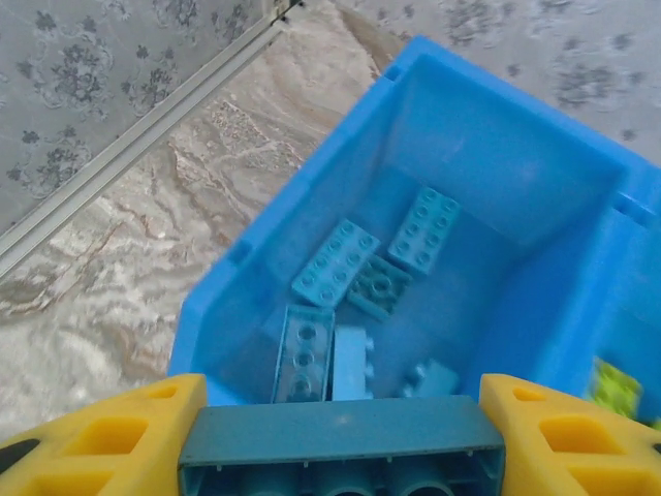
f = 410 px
When you look at this picture and think about how far things are from the camera, which would you say is nearer, the light blue brick near (341,439) or the surface at (514,347)?

The light blue brick near (341,439)

When you look at this picture and think about how far things are from the camera, which would you say is nearer, the surface at (212,27) or the surface at (554,148)?

The surface at (554,148)

When you look at this picture and think about how far things are from the camera, which would you say is nearer, the surface at (286,53) or the surface at (65,32)?

The surface at (65,32)

When you look at this picture and think about how far things are from the camera, which would you say is nearer, the surface at (380,89) or the surface at (107,259)?

The surface at (380,89)

